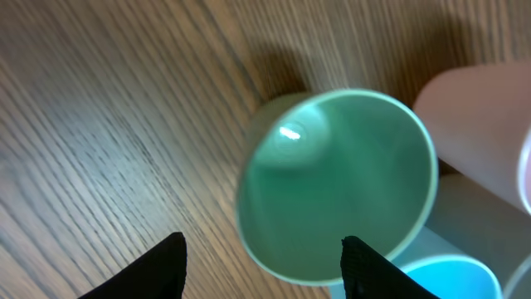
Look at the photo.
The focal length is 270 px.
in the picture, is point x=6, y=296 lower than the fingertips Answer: yes
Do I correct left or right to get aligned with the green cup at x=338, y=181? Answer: right
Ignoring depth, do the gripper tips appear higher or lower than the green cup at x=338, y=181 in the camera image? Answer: lower
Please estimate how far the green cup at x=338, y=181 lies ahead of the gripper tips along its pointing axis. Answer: 0.061 meters
